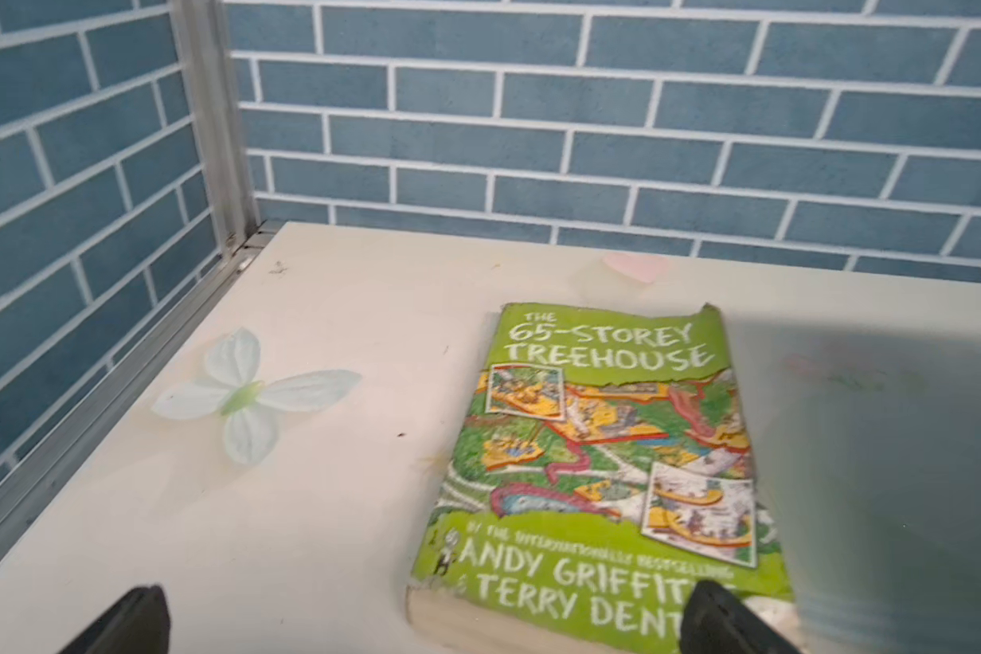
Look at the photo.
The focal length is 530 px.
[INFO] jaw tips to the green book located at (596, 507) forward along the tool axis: 9.4 cm
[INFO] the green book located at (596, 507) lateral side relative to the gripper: Right
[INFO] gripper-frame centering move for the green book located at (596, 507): 7.1 cm to the right; 8.4 cm down
